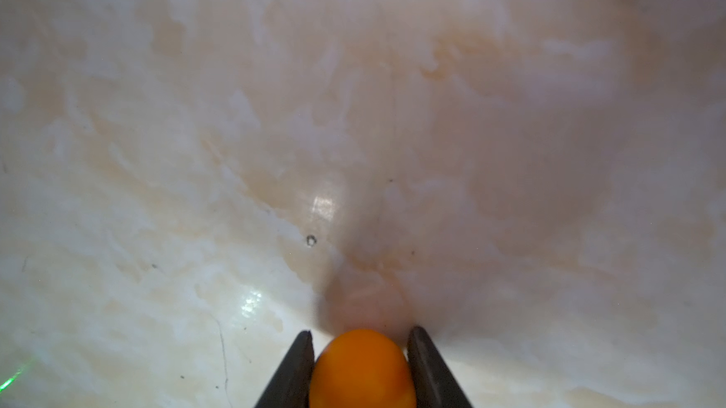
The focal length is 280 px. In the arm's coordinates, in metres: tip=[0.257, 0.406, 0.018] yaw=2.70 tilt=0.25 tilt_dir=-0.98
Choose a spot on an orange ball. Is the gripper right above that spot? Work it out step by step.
Orange ball: at (363, 388)
Spot straight below the gripper: (359, 344)
Error right in the image: about 0.005 m
Error up in the image: about 0.006 m (as if seen from straight overhead; perspective puts the point's pixel below the landing spot)
Image right, in the arm's axes = (cos(yaw), sin(yaw)) = (cos(2.70), sin(2.70)) = (-0.904, 0.427)
Image up, in the arm's axes = (-sin(yaw), cos(yaw)) = (-0.427, -0.904)
Move = error right * image right + error up * image up = 0.005 * (-0.904, 0.427) + 0.006 * (-0.427, -0.904) = (-0.007, -0.003) m
Goal = tip + move = (0.257, 0.406) + (-0.007, -0.003) = (0.250, 0.403) m
Length of the move = sqrt((-0.007)^2 + (-0.003)^2) = 0.008 m
Lined up (within 0.02 m)? 0.008 < 0.02, so yes
